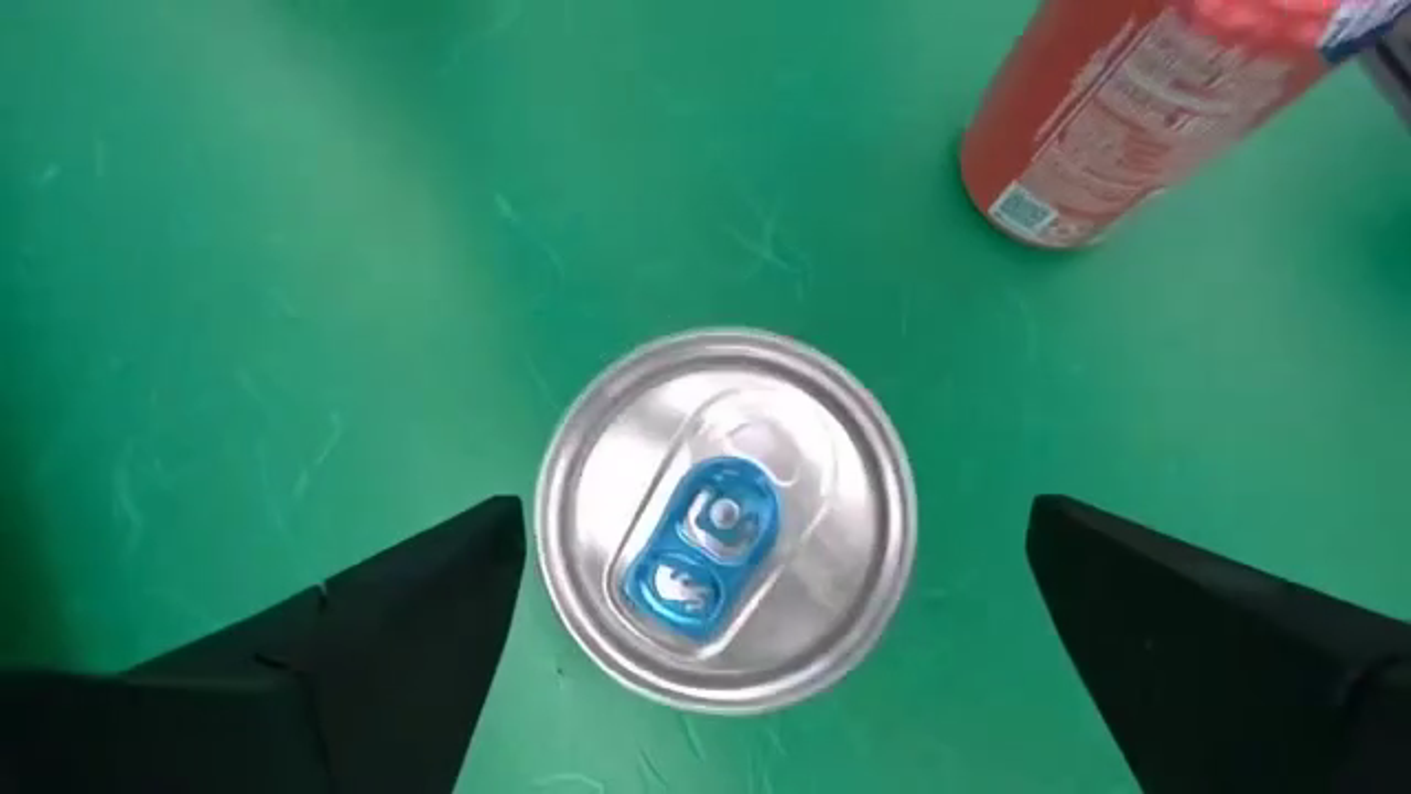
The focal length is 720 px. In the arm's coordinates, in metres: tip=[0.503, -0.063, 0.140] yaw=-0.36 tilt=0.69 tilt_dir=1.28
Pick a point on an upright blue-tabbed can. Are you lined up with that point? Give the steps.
Upright blue-tabbed can: pixel (728, 523)
Going straight down, the gripper lands at: (778, 527)
Error right in the image: about -0.007 m
Error up in the image: about -0.001 m
Image right, in the arm's axes = (cos(yaw), sin(yaw)) = (cos(-0.36), sin(-0.36)) = (0.936, -0.352)
Image up, in the arm's axes = (-sin(yaw), cos(yaw)) = (0.352, 0.936)
Move = error right * image right + error up * image up = -0.007 * (0.936, -0.352) + (-0.001) * (0.352, 0.936) = (-0.007, 0.002) m
Target = tip + move = (0.503, -0.063) + (-0.007, 0.002) = (0.496, -0.061) m
Distance to move = sqrt((-0.007)^2 + 0.002^2) = 0.007 m
Lined up (within 0.02 m)? 0.007 < 0.02, so yes
